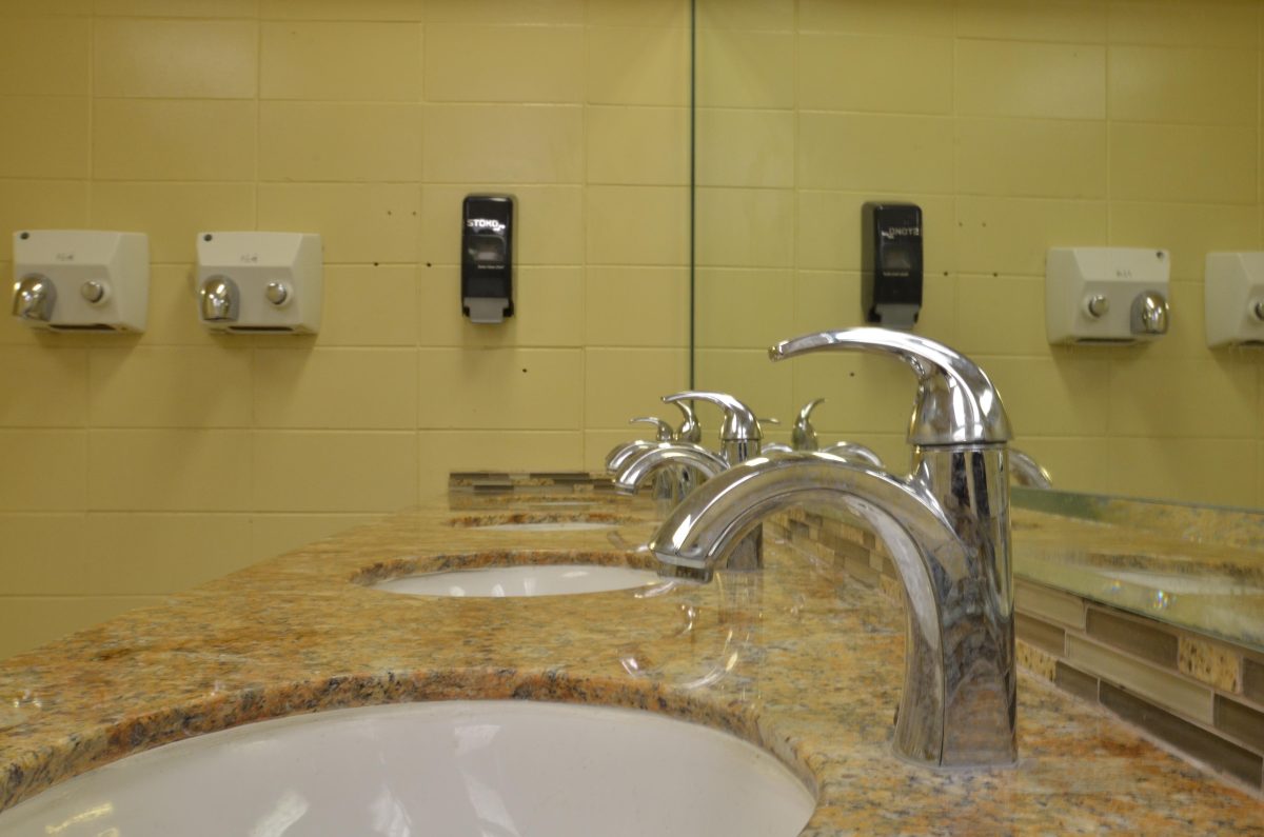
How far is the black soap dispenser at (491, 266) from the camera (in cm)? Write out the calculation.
Endpoints: (488, 193), (487, 324)
Physical size ≈ 30.3 cm
Size in the image = sqrt((488 - 487)^2 + (324 - 193)^2) = 131 px
Focal length ≈ 990 px
Depth = focal length * physical size / size in the image = 990 * 30.3 / 131 = 229.0 cm
